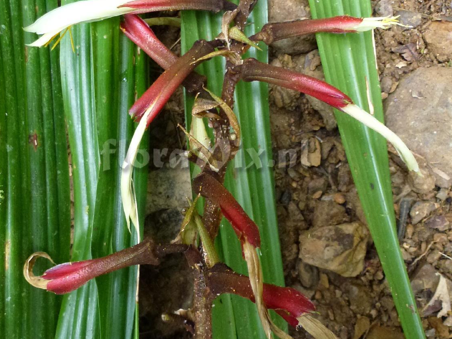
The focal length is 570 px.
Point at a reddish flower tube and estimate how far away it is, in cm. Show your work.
Position in the image: (294, 82)
Opposite edges: (243, 65), (351, 101)
Apparent size = sqrt((351 - 243)**2 + (101 - 65)**2) = 114 px
Actual size ~ 3.5 cm
Distance from the camera = focal length * actual size / apparent size = 570 * 3.5 / 114 = 17.5 cm
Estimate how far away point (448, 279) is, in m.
0.20
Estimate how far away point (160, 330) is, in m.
0.21
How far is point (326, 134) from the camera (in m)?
0.21
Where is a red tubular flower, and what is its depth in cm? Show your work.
Position in the image: (88, 268)
Opposite edges: (28, 281), (155, 253)
Apparent size = sqrt((155 - 28)**2 + (281 - 253)**2) = 130 px
Actual size ~ 3.6 cm
Distance from the camera = focal length * actual size / apparent size = 570 * 3.6 / 130 = 15.8 cm
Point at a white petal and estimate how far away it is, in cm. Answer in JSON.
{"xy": [83, 13], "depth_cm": 17.2}
